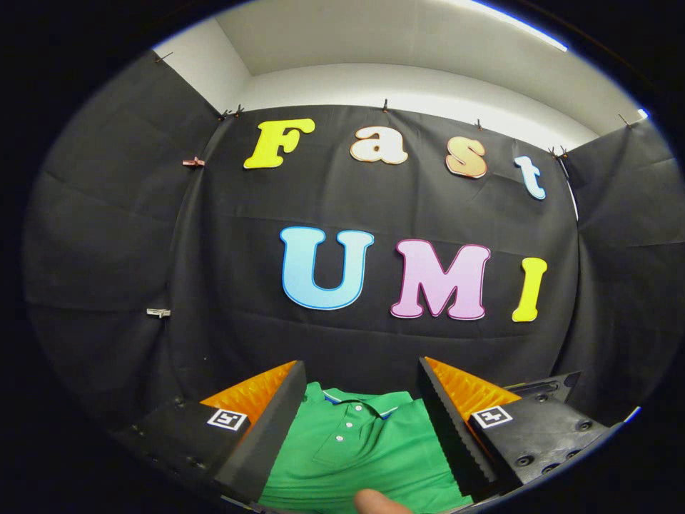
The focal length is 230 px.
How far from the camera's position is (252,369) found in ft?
2.517

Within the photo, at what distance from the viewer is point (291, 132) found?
3.110 ft

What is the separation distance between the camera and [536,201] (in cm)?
80.4

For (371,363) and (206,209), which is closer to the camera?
(371,363)

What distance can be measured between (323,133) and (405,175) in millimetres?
458

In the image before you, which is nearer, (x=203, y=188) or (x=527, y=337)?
(x=527, y=337)

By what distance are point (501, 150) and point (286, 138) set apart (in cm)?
110.6

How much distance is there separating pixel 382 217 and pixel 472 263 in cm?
40.0

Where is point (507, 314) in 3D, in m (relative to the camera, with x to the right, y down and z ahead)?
(0.656, 0.265, 0.718)

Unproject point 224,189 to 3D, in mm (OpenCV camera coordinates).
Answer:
(-550, -353, 914)

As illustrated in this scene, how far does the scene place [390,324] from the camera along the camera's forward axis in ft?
2.494

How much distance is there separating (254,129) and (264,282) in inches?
36.13

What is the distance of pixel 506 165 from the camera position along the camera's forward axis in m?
0.850

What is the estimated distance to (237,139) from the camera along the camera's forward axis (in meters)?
0.972

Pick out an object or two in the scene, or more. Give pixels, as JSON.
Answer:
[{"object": "polo shirt", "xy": [364, 450]}]

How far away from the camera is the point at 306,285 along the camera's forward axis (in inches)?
31.84

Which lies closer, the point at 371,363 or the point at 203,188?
the point at 371,363

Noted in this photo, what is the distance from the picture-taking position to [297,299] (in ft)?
2.630
